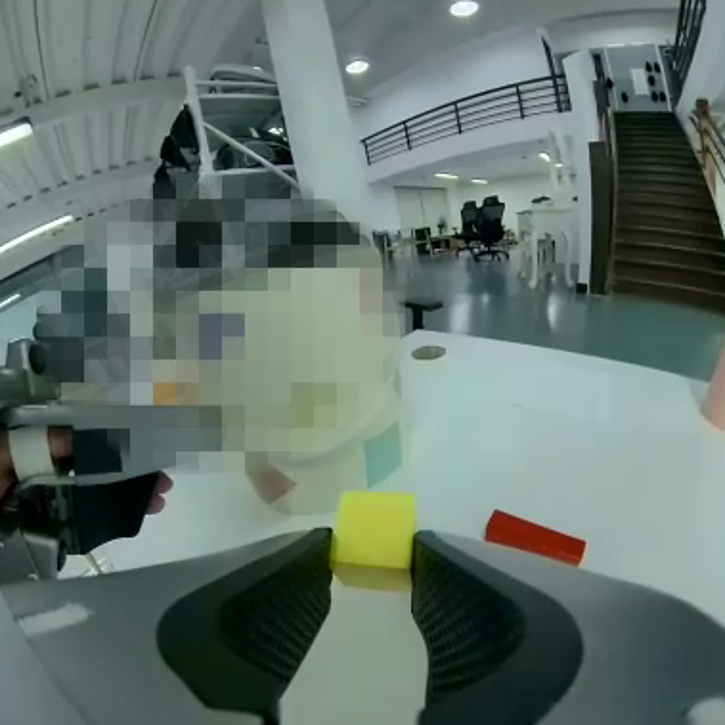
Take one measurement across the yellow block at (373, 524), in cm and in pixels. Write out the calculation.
True size ≈ 3.4 cm
Edge pixels: (370, 585), (375, 491)
Apparent size = √((375 − 370)² + (585 − 491)²) = 94 px
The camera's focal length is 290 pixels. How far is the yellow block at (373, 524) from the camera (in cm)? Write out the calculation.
Distance from the camera = focal length × true size ÷ apparent size = 290 × 3.4 ÷ 94 = 10.5 cm
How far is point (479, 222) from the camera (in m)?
4.278
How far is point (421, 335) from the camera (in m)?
0.546
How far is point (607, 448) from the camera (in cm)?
22.2
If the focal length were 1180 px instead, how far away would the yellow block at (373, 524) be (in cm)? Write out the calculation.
Distance from the camera = focal length × true size ÷ apparent size = 1180 × 3.4 ÷ 94 = 42.7 cm
